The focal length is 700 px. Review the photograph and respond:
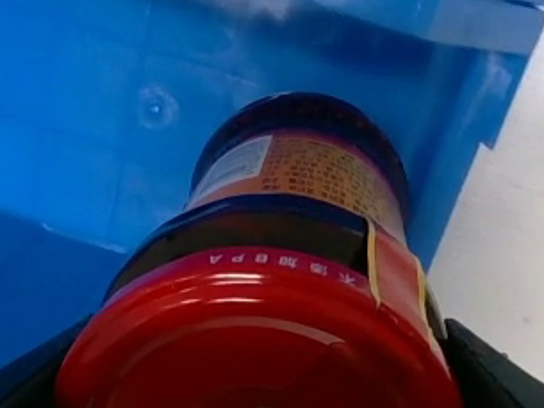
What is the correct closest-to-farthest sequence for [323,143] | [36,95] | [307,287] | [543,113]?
1. [307,287]
2. [323,143]
3. [543,113]
4. [36,95]

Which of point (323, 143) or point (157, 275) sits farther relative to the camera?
point (323, 143)

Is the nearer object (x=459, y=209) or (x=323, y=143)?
(x=323, y=143)

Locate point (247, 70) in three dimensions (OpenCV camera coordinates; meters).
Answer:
(-0.009, -0.049, 0.264)

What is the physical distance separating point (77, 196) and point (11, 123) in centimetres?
3.8

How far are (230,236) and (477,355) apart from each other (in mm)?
47

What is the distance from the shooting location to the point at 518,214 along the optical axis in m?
0.269

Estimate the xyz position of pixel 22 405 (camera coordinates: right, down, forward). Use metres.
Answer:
(-0.036, 0.029, 0.100)

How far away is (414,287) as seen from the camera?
11.4 cm

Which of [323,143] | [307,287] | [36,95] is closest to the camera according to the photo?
[307,287]

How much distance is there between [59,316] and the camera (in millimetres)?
250

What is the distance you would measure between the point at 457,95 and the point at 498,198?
3.03 inches

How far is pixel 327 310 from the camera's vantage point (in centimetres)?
9.6

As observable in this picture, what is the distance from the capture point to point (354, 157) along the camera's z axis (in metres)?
0.172

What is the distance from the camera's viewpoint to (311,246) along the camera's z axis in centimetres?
10.8

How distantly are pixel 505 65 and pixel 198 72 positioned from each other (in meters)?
0.117

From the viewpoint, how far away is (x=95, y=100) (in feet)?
0.907

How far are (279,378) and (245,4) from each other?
18.4 cm

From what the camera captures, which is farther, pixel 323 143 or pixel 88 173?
pixel 88 173

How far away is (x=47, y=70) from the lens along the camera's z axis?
0.903 ft

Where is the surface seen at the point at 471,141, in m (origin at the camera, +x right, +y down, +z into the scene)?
(0.059, -0.018, 0.206)

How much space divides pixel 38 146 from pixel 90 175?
0.023 metres

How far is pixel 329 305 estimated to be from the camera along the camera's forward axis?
0.314 ft
